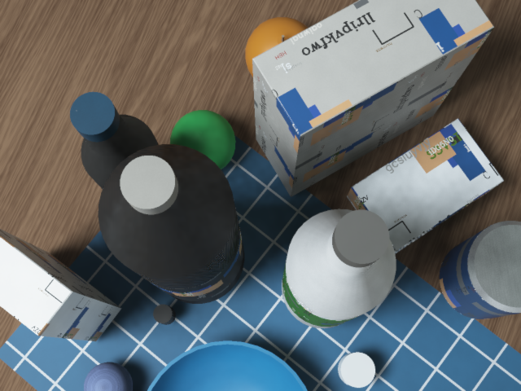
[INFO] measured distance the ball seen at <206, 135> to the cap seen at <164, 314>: 16.5 centimeters
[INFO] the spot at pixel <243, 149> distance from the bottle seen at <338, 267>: 30.4 centimeters
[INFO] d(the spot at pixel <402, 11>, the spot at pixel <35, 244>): 40.3 centimeters
